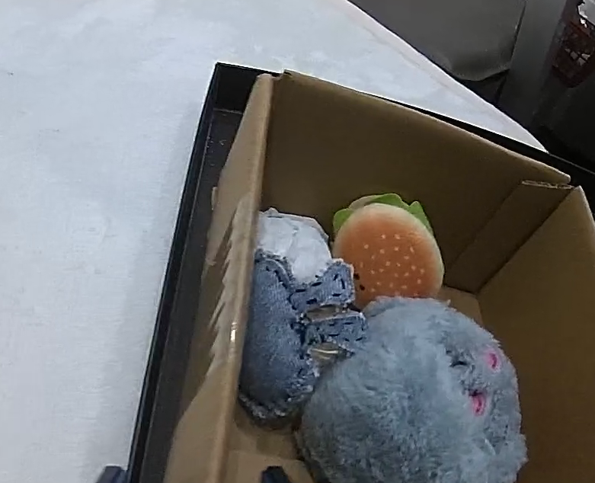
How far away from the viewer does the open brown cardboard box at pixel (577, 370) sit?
8.4 inches

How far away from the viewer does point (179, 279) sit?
10.0 inches

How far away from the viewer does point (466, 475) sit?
6.6 inches

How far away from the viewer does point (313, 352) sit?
7.9 inches

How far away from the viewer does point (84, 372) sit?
8.7 inches

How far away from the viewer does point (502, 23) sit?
27.9 inches

